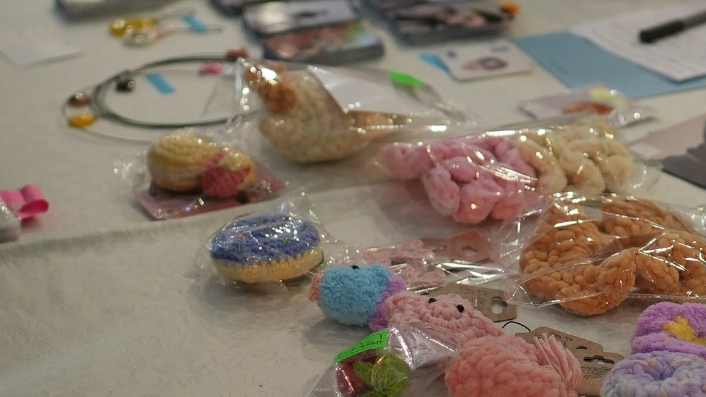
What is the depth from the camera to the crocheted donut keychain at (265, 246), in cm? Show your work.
Opposite edges: (209, 254), (322, 234)
Physical span parallel to the image plane ≈ 7.2 cm
Apparent span = √((322 − 209)² + (254 − 234)²) = 115 px
Focal length ≈ 1700 px
Depth = focal length × physical span / apparent span = 1700 × 7.2 / 115 = 106.4 cm
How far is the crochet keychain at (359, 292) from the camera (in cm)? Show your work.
Opposite edges: (313, 285), (406, 285)
Physical span parallel to the image plane ≈ 5.5 cm
Apparent span = 406 − 313 = 93 px
Depth = focal length × physical span / apparent span = 1700 × 5.5 / 93 = 100.5 cm
